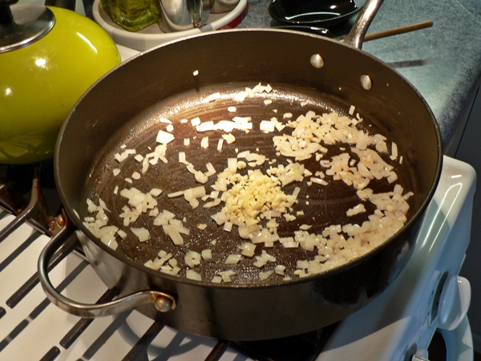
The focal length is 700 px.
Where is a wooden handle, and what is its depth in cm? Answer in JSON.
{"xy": [398, 30], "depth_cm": 73.7}
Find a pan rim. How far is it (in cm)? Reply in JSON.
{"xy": [247, 285], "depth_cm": 47.6}
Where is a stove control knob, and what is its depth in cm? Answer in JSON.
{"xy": [453, 302], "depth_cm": 62.4}
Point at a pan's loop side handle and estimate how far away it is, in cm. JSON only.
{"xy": [102, 307], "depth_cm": 48.1}
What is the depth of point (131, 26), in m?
0.813
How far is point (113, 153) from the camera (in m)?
0.704
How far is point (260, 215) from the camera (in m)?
0.631
